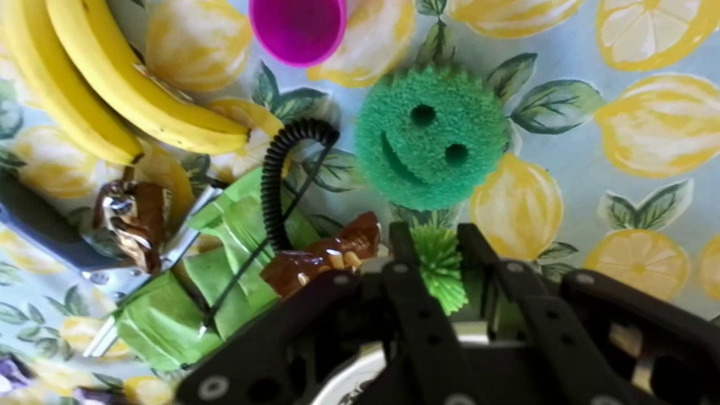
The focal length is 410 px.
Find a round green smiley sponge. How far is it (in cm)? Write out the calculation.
Pixel: (430, 141)
Endpoints: (375, 189), (481, 80)
Size in pixels = √((481 - 375)² + (189 - 80)²) = 152 px
True size ≈ 9.8 cm
Distance from the camera = focal length × true size / size in pixels = 410 × 9.8 / 152 = 26.4 cm
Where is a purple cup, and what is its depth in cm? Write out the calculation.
Pixel: (298, 28)
Endpoints: (253, 34), (344, 34)
Size in pixels = 344 - 253 = 91 px
True size ≈ 5.7 cm
Distance from the camera = focal length × true size / size in pixels = 410 × 5.7 / 91 = 25.7 cm
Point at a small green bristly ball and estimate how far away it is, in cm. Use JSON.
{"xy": [440, 266], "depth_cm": 16.2}
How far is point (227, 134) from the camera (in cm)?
30.2
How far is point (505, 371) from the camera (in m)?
0.09
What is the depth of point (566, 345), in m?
0.09
